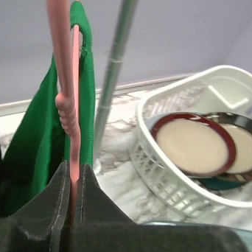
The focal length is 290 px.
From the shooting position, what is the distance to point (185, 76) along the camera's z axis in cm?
99.8

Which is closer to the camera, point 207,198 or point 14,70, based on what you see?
point 207,198

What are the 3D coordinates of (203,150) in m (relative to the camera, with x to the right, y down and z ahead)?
(0.182, 0.059, 0.711)

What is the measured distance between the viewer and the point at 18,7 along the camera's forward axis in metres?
0.550

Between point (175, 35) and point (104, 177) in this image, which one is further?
point (175, 35)

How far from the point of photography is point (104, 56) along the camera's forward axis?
769mm

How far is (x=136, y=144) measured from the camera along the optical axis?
68.7cm

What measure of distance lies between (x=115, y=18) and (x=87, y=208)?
25.99 inches

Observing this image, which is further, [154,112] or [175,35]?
[175,35]

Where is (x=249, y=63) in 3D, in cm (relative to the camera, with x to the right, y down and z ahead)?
(39.3, -19.9, 98.2)

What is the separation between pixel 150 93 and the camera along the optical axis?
670 millimetres

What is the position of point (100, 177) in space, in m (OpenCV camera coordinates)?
(-0.062, 0.125, 0.692)

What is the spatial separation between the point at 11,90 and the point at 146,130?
0.369 m

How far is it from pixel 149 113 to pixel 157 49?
0.229 m

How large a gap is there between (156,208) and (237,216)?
0.684 feet

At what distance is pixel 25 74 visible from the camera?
69.5 centimetres

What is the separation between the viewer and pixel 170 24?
0.783 metres

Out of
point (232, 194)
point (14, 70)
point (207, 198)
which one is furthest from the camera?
point (232, 194)

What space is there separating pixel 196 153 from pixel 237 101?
22.6 cm

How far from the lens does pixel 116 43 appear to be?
0.384 m

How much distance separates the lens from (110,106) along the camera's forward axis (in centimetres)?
48.9

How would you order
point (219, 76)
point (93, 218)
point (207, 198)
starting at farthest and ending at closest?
point (219, 76) → point (207, 198) → point (93, 218)

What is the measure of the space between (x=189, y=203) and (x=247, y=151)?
8.36 inches
